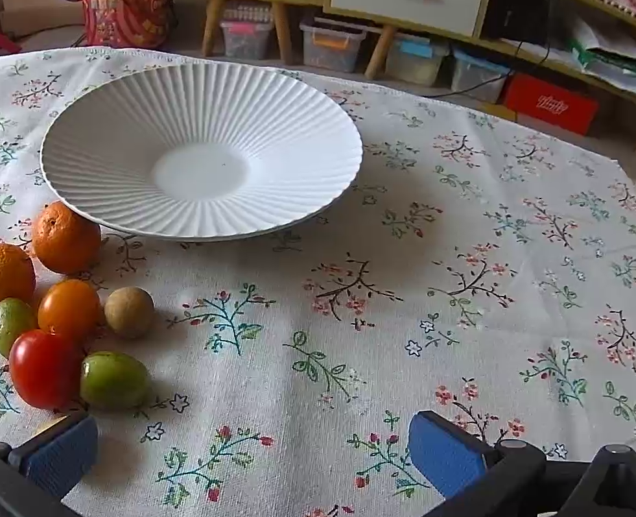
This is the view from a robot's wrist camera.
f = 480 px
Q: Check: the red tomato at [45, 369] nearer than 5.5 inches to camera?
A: Nope
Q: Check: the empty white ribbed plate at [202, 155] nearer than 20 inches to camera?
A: Yep
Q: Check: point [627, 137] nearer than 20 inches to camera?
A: Nope
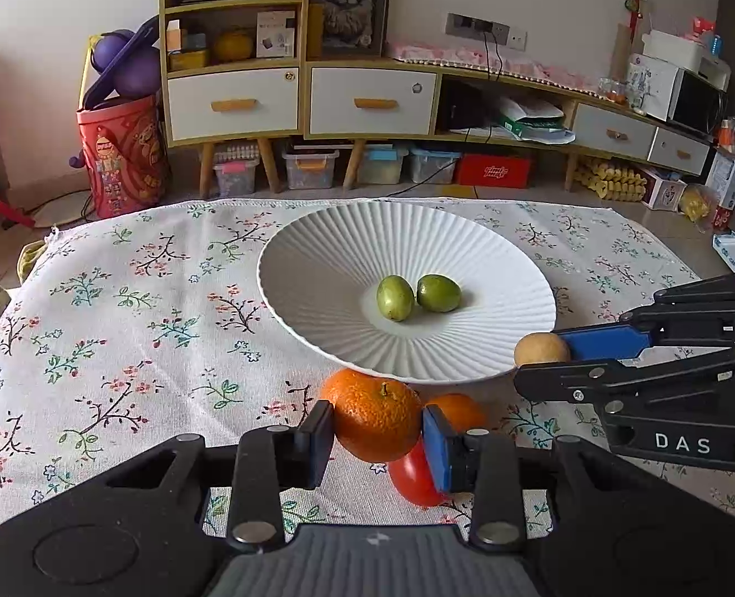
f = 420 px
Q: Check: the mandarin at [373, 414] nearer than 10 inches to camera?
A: Yep
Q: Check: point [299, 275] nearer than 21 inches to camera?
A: Yep
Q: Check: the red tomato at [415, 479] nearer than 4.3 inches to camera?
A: Nope
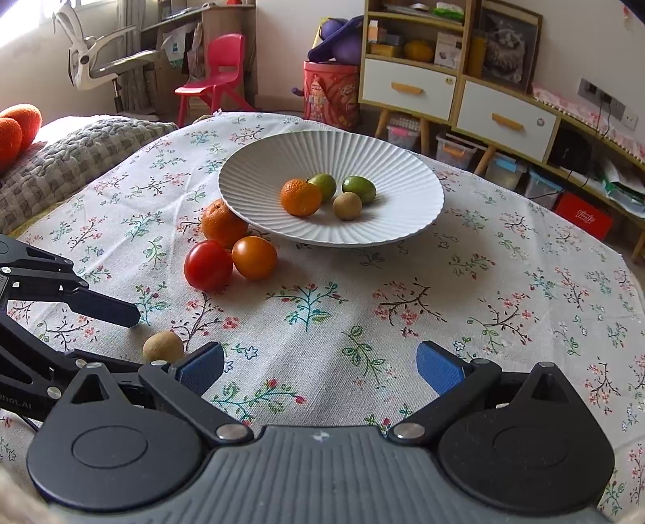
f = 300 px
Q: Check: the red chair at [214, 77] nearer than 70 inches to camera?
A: Yep
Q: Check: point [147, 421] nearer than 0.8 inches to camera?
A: Nope
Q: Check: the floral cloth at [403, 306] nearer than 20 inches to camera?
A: Yep
